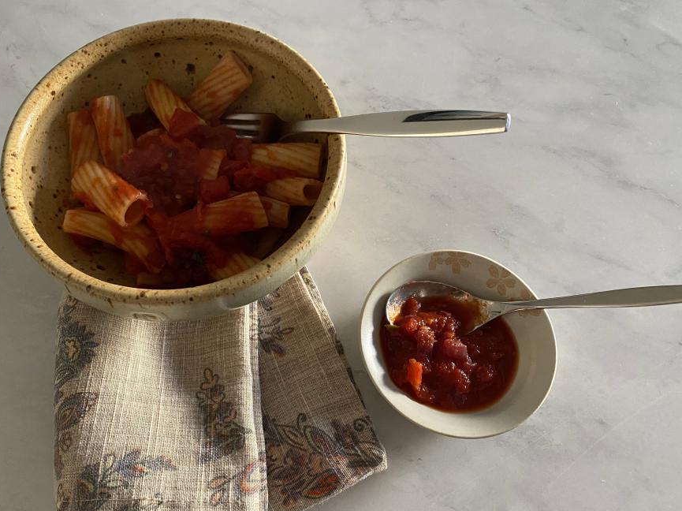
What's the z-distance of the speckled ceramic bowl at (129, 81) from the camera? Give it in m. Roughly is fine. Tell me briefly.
About 0.58 meters from the camera.
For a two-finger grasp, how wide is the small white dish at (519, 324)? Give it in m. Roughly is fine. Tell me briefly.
0.11 meters
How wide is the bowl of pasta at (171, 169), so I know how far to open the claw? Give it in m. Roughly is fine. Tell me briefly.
About 0.18 meters, judging by the image.
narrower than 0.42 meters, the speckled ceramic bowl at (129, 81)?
yes
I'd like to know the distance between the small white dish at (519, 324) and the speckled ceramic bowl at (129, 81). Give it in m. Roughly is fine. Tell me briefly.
0.25 meters or so.
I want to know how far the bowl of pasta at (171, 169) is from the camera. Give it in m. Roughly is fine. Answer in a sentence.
I'd say 0.55 meters.
